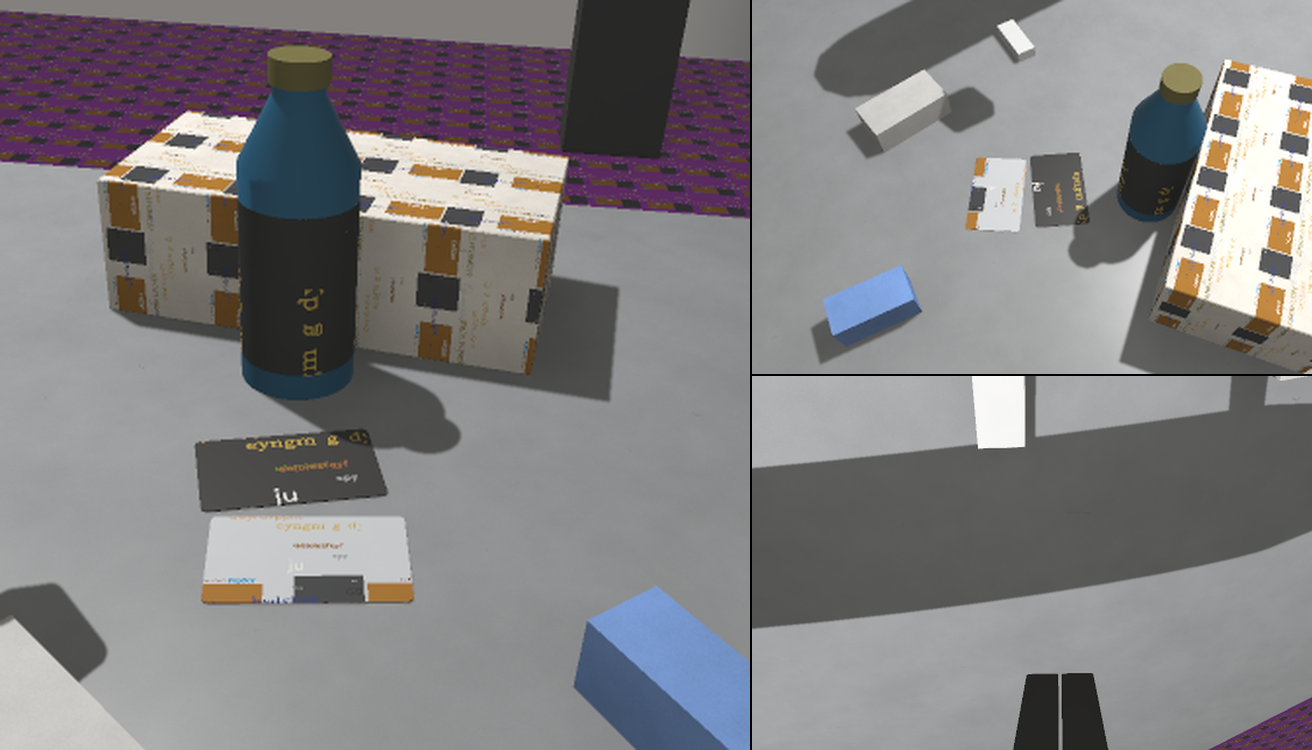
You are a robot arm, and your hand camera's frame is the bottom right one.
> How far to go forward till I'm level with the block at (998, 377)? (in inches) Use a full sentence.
The forward offset of the block at (998, 377) from the gripper's fingertips along the approach axis is 3.7 inches.
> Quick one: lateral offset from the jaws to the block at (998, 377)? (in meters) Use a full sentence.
The arm's lateral step to align the jaws with the block at (998, 377) is 0.025 meters left.
